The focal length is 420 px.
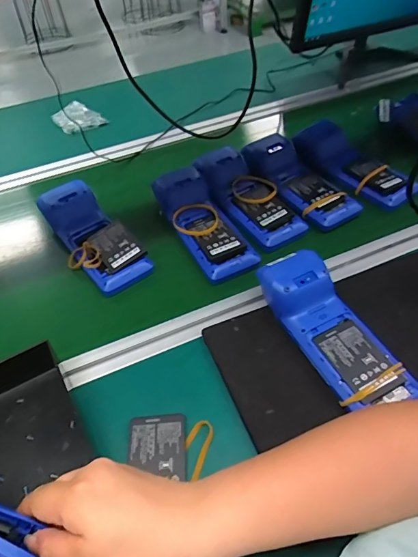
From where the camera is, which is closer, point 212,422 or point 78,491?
point 78,491

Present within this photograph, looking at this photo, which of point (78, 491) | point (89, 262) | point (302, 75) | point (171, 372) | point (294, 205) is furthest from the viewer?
point (302, 75)

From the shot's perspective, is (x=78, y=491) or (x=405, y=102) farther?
(x=405, y=102)

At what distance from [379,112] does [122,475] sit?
764 mm

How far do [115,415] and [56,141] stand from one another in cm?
65.2

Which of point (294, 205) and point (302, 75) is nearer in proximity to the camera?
point (294, 205)

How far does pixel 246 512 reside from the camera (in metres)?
0.289

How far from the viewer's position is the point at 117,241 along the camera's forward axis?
1.987 ft

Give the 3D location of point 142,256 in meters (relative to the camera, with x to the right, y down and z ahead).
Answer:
(-0.094, -0.030, 0.591)

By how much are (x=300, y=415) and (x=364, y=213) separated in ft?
1.359

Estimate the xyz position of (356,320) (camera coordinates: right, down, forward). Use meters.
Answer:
(0.173, 0.049, 0.489)

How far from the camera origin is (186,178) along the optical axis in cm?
66.4

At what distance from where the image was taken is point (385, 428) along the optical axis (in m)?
0.323

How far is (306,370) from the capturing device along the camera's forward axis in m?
0.466

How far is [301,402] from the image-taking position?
1.442 ft

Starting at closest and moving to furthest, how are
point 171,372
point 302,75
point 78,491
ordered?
1. point 78,491
2. point 171,372
3. point 302,75

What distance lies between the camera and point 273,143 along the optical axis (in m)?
0.713

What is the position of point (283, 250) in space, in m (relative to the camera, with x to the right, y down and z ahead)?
(0.112, -0.042, 0.625)

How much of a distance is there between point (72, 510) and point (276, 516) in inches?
5.50

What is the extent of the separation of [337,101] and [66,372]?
75.1 centimetres

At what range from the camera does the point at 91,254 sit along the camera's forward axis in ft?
1.985

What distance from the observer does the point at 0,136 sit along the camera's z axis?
896 millimetres

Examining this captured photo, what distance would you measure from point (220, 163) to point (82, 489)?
1.695 ft
